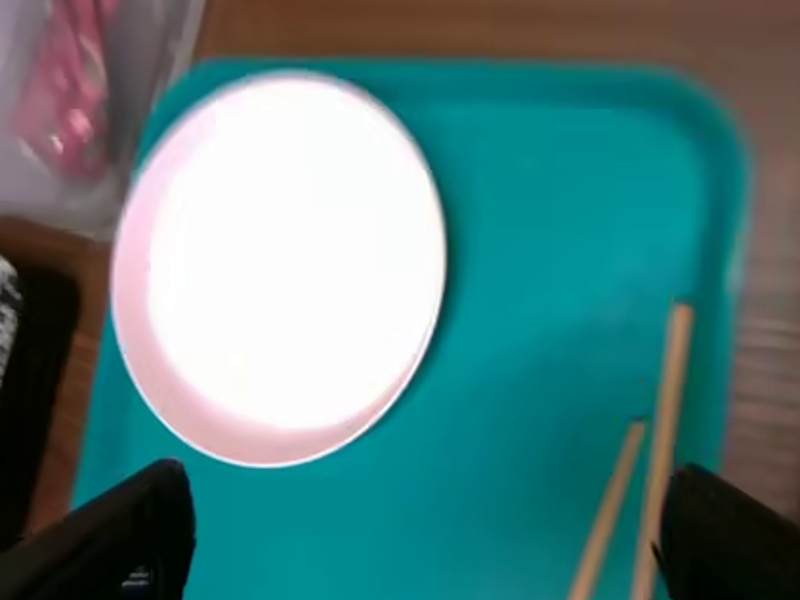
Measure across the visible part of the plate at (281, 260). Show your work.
Real span ≈ 17.9 cm
Opposite edges: (231, 463), (327, 80)
Apparent span = √((327 − 231)² + (463 − 80)²) = 395 px
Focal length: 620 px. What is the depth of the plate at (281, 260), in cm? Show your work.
Distance = focal length × real span / apparent span = 620 × 17.9 / 395 = 28.1 cm
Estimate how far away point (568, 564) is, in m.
0.244
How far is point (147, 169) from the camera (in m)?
0.319
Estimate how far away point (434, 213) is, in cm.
25.6
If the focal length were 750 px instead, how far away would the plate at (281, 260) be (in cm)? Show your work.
Distance = focal length × real span / apparent span = 750 × 17.9 / 395 = 34.0 cm
